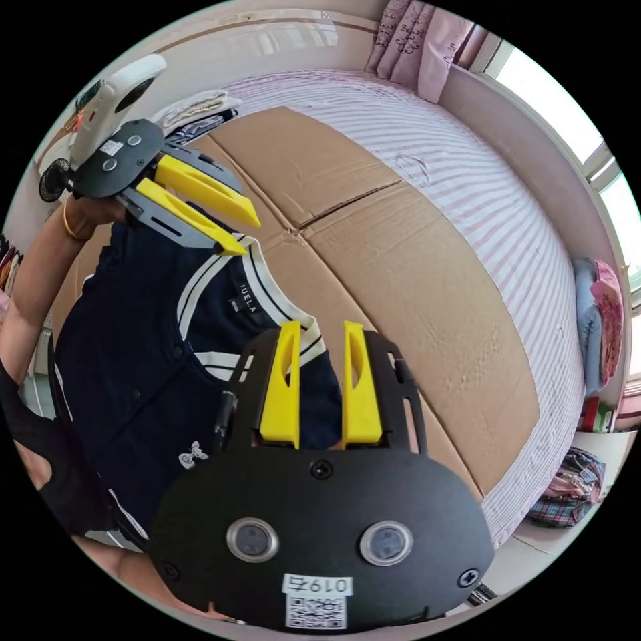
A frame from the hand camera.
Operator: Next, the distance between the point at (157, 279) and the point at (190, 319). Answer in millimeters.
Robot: Best guess: 113 millimeters.
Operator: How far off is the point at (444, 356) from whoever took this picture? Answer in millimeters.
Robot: That's 253 millimeters.
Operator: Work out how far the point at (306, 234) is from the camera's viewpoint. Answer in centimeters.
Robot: It's 27.5 centimeters away.
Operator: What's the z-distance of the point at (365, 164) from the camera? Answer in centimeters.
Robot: Maybe 31.4 centimeters.
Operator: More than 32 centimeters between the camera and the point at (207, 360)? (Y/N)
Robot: N
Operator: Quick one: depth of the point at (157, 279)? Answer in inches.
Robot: It's roughly 9.3 inches from the lens.
